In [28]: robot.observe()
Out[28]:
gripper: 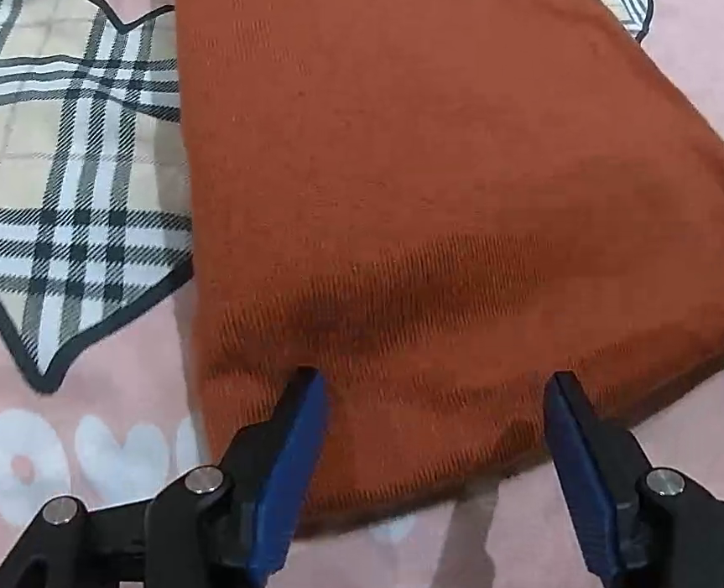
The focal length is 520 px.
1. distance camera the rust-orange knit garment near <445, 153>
15.0 cm
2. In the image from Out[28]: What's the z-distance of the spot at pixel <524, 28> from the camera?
20.5 cm
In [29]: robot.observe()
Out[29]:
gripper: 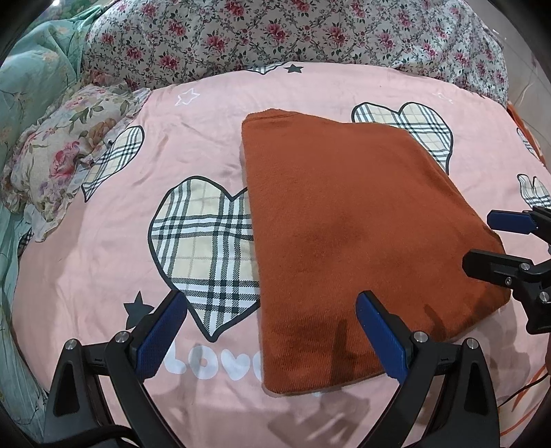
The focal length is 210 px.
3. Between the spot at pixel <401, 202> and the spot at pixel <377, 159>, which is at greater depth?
The spot at pixel <377, 159>
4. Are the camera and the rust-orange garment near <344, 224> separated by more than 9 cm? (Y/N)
Y
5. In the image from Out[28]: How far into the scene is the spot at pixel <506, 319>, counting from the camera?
14.1 cm
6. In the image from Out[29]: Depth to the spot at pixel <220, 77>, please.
39.1 cm
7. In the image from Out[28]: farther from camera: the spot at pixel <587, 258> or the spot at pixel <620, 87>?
The spot at pixel <620, 87>
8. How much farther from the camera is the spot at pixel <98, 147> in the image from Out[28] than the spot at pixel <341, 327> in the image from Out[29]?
2.8 cm
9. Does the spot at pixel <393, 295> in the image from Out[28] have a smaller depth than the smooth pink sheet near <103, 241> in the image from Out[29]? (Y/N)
Y
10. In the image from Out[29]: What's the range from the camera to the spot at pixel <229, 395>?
13.6 cm
